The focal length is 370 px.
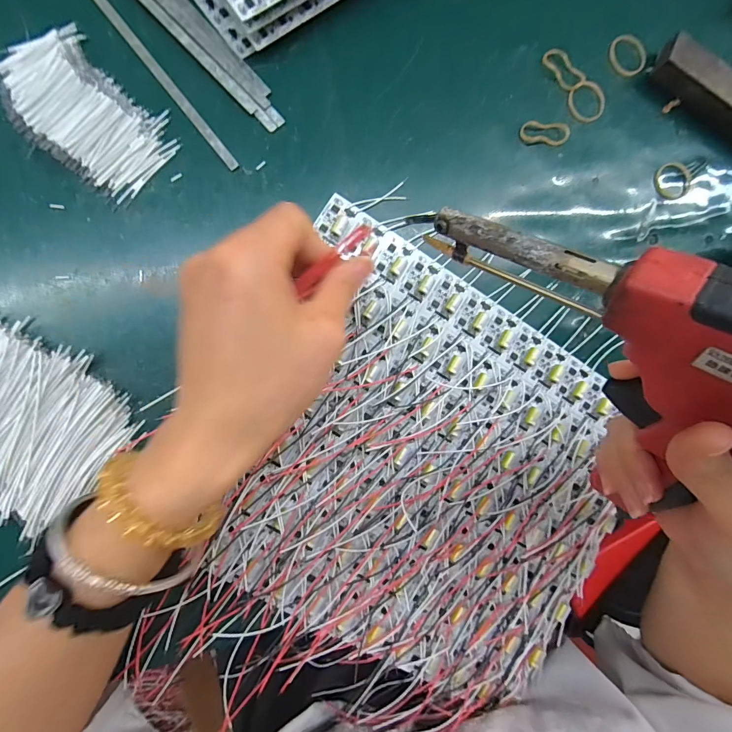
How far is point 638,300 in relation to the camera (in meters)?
0.130

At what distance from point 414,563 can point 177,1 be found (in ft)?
1.282

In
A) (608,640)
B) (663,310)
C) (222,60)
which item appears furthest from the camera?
(608,640)

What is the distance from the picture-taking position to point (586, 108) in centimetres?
27.9

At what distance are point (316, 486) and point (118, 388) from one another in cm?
13.4

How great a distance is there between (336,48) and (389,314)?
0.617 ft

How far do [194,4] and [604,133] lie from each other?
0.991 feet

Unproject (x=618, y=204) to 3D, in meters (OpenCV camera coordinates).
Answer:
(0.194, -0.124, 0.281)

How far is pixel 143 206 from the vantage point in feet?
0.744

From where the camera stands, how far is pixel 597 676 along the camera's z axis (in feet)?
0.832

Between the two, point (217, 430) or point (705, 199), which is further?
point (705, 199)

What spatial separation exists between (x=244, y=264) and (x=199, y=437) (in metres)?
0.068

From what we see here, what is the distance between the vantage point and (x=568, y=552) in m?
0.260

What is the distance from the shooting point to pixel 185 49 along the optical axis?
0.230m

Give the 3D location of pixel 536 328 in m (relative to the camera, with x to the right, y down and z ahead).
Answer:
(0.123, -0.027, 0.265)

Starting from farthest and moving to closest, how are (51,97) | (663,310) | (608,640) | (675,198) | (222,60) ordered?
1. (608,640)
2. (675,198)
3. (222,60)
4. (51,97)
5. (663,310)

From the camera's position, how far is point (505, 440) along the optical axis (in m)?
0.256

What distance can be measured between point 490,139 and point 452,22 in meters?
0.088

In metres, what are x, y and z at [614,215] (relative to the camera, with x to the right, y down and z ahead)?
(0.191, -0.116, 0.281)

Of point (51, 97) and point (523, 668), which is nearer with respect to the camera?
point (51, 97)

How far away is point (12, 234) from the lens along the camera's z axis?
0.707 feet

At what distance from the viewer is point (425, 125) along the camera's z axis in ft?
0.855

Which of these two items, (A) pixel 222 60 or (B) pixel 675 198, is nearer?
(A) pixel 222 60
